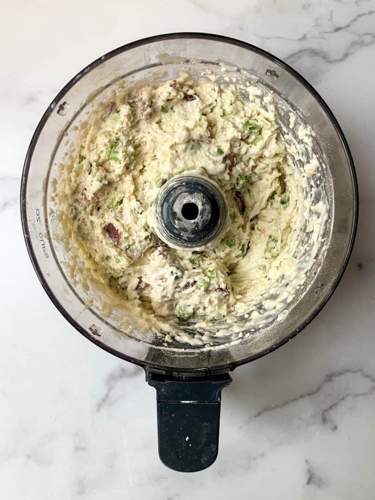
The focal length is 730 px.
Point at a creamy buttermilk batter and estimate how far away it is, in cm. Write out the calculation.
Position in the image: (171, 151)
Edge pixels: (135, 89), (253, 317)
Size in pixels = sqrt((253 - 135)^2 + (317 - 89)^2) = 257 px
True size ≈ 17.6 cm
Distance = focal length * true size / size in pixels = 730 * 17.6 / 257 = 50.0 cm
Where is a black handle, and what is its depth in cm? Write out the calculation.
Position in the image: (188, 420)
Edge pixels: (187, 471), (188, 378)
Size in pixels = sqrt((188 - 187)^2 + (471 - 378)^2) = 93 px
True size ≈ 5.8 cm
Distance = focal length * true size / size in pixels = 730 * 5.8 / 93 = 45.5 cm
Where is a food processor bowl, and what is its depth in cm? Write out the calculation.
Position in the image: (150, 351)
Edge pixels: (177, 36), (186, 468)
Size in pixels = sqrt((186 - 177)^2 + (468 - 36)^2) = 432 px
True size ≈ 27.9 cm
Distance = focal length * true size / size in pixels = 730 * 27.9 / 432 = 47.1 cm
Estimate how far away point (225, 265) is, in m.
0.520
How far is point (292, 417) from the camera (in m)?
0.552
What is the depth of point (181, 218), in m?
0.479
